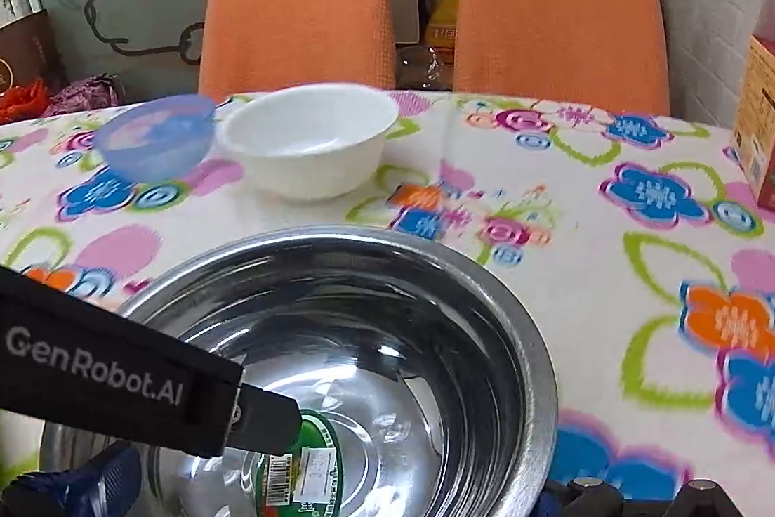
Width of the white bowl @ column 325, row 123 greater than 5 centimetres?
Yep.
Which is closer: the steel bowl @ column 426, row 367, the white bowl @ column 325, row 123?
The steel bowl.
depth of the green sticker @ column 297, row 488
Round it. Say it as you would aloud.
Fifteen centimetres.
